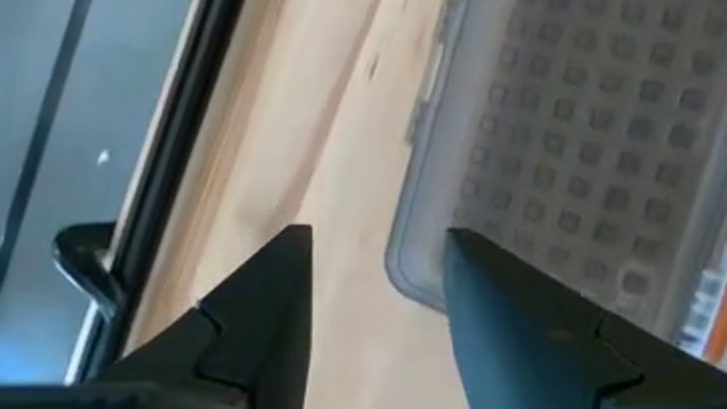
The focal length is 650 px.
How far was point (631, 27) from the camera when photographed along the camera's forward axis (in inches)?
11.75

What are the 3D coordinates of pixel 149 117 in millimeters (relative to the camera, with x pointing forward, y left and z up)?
(1724, 584, 237)

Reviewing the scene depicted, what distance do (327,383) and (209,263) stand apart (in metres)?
0.113

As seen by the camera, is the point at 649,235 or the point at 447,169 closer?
the point at 649,235

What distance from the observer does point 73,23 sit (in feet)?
6.194

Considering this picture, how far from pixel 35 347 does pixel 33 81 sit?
0.828 meters

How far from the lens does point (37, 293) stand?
6.414 feet

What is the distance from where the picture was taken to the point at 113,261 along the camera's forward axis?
44.6 cm

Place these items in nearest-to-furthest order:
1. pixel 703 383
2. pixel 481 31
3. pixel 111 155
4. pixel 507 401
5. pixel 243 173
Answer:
pixel 703 383, pixel 507 401, pixel 481 31, pixel 243 173, pixel 111 155

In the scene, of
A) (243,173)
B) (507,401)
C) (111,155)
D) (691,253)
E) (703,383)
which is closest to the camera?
(703,383)

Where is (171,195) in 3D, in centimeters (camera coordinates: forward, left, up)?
(44.2, 13.3, 0.7)

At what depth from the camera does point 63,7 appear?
1.910m

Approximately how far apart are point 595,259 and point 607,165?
44mm

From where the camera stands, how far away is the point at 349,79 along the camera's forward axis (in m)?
0.378

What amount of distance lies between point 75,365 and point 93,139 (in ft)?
4.975

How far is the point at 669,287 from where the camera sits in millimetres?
295

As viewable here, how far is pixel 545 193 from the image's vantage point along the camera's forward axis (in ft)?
1.043

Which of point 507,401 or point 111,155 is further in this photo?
point 111,155

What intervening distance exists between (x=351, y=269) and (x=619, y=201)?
0.491 feet

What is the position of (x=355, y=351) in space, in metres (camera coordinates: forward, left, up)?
(0.376, 0.005, -0.083)

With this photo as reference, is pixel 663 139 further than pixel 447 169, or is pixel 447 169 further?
pixel 447 169

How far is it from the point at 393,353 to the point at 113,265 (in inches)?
8.26

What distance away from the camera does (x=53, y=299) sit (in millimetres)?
1923
